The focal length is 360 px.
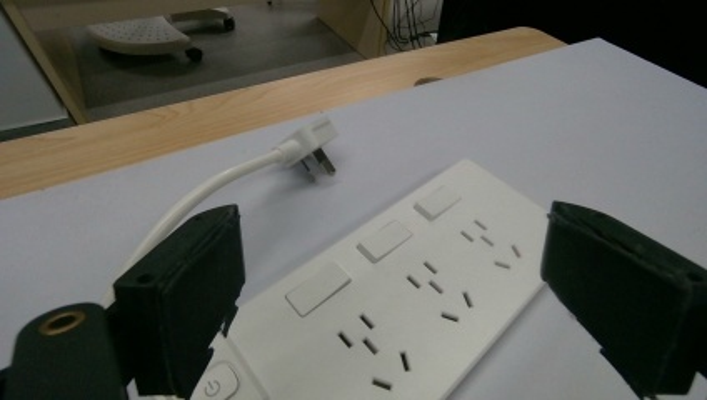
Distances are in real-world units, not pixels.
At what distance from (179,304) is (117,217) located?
19.3cm

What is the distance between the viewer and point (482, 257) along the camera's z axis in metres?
0.189

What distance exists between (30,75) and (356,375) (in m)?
1.382

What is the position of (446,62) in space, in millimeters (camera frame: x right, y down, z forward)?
(112, -163, 429)

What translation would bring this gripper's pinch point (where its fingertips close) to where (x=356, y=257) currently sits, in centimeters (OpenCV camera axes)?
(-0.9, 2.3, 7.1)

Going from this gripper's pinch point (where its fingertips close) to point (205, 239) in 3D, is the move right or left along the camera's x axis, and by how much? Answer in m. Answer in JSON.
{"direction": "left", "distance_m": 0.042}

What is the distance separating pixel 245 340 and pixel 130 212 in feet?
0.423

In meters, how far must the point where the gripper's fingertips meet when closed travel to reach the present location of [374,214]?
0.125

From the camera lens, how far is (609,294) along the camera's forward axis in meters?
0.072

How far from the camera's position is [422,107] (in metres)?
0.326

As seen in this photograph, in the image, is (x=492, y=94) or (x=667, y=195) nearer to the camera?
(x=667, y=195)

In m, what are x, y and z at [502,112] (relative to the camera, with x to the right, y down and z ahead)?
(0.138, -0.079, 0.328)

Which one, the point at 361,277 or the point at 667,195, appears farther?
the point at 667,195

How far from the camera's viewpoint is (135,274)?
0.063m

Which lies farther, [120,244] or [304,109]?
[304,109]

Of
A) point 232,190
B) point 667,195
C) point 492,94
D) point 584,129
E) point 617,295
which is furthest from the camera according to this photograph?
point 492,94

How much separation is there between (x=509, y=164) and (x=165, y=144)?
27.9cm

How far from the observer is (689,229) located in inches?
9.71

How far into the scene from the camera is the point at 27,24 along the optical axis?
3.258 ft

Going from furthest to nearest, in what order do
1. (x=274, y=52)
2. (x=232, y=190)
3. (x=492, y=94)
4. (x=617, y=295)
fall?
(x=274, y=52) → (x=492, y=94) → (x=232, y=190) → (x=617, y=295)

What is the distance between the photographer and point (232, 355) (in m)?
0.146

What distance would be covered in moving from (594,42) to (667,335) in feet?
1.696

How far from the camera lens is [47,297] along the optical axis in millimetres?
185

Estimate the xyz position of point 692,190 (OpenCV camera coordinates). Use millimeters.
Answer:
(260, -6, 273)

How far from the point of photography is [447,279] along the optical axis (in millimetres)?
179

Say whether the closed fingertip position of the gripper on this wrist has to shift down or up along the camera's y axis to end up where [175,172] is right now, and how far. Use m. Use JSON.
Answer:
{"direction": "up", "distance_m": 0.025}

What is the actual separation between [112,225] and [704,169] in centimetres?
44.0
